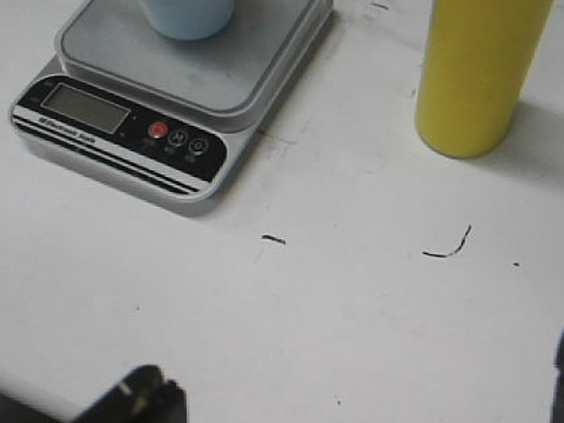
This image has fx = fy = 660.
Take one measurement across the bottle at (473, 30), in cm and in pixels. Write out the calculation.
True span ≈ 5.7 cm
Edges: (431, 23), (537, 41)
Apparent span = √((537 - 431)² + (41 - 23)²) = 108 px
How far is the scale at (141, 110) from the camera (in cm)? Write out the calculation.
True span ≈ 14.8 cm
Edges: (86, 1), (264, 117)
Apparent span = √((264 - 86)² + (117 - 1)²) = 212 px
Distance = focal length × true span / apparent span = 660 × 14.8 / 212 = 46.1 cm
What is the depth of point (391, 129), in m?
0.450
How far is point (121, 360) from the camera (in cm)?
36.7
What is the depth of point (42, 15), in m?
0.494
